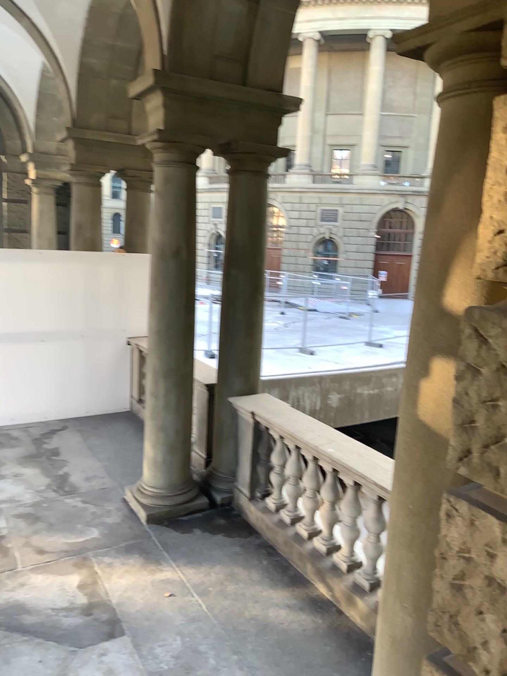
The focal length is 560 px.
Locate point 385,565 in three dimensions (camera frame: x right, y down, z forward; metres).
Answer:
(0.54, 0.95, 2.27)

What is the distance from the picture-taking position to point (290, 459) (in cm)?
432

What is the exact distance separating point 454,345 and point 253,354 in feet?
10.4

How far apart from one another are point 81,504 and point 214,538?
1229mm

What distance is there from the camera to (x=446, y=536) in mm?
1549

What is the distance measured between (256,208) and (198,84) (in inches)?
42.4

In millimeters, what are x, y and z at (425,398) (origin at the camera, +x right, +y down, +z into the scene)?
(625, 247, 2035)

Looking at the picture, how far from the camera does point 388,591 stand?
2252 mm

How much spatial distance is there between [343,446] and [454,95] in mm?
2479

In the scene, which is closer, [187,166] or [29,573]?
[29,573]

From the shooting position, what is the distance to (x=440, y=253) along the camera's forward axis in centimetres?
199

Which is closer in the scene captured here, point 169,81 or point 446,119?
point 446,119

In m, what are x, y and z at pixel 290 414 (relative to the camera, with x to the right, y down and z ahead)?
(0.30, 0.66, 4.41)

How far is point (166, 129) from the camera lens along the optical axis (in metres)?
4.28

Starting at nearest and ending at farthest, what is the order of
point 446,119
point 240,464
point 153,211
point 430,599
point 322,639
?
point 430,599 → point 446,119 → point 322,639 → point 153,211 → point 240,464

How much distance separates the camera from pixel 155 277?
4504 millimetres

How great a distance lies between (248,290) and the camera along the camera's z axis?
488 cm

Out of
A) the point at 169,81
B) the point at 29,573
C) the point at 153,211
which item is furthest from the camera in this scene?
the point at 153,211

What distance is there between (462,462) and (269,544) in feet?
10.4

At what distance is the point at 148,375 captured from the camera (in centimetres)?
468

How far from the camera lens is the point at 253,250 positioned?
4.82m

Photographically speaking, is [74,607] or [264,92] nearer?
[74,607]

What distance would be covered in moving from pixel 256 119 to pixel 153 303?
67.7 inches
